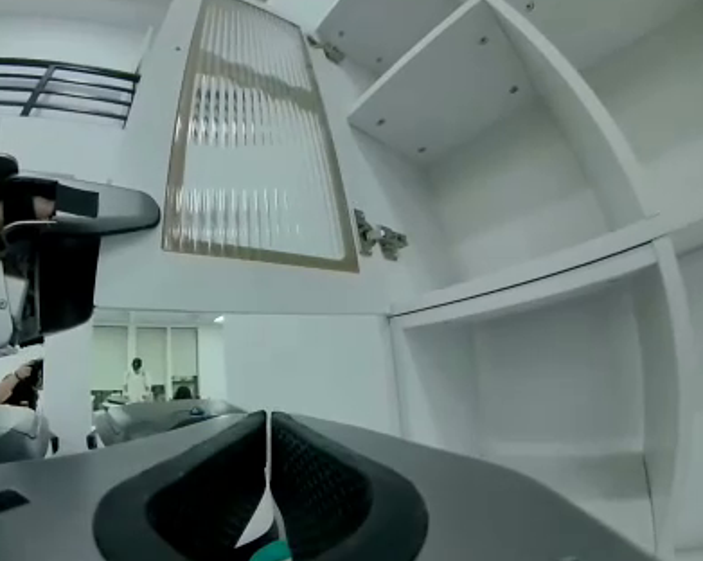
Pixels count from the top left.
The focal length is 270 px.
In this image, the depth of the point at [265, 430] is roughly 0.096 m.
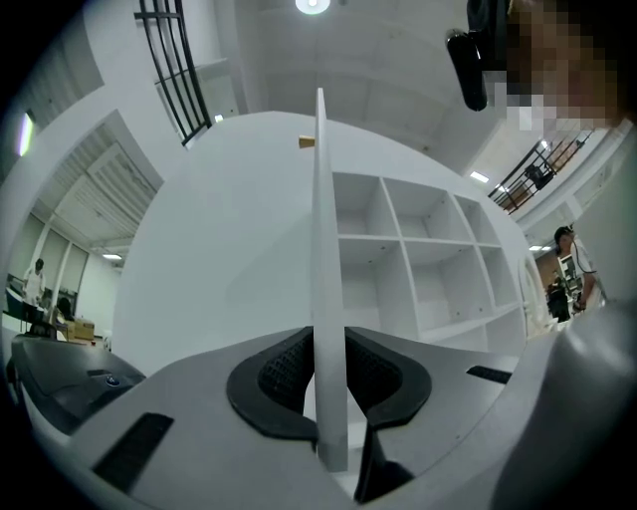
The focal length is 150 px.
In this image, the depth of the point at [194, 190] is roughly 0.823 m.
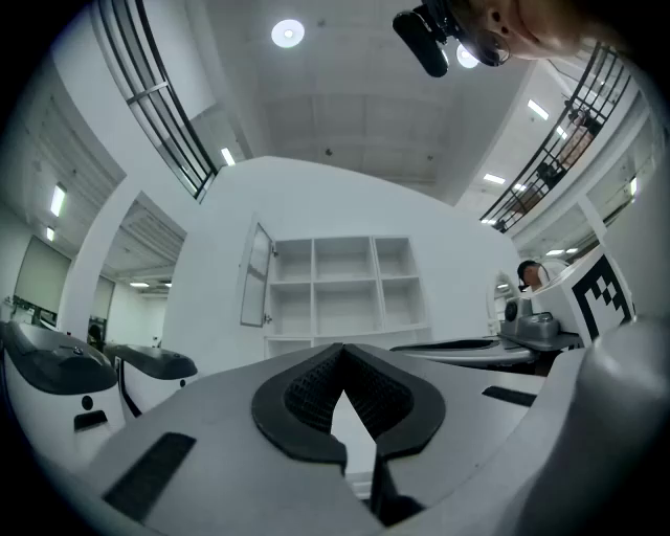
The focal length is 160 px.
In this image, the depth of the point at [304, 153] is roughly 3.561 m.
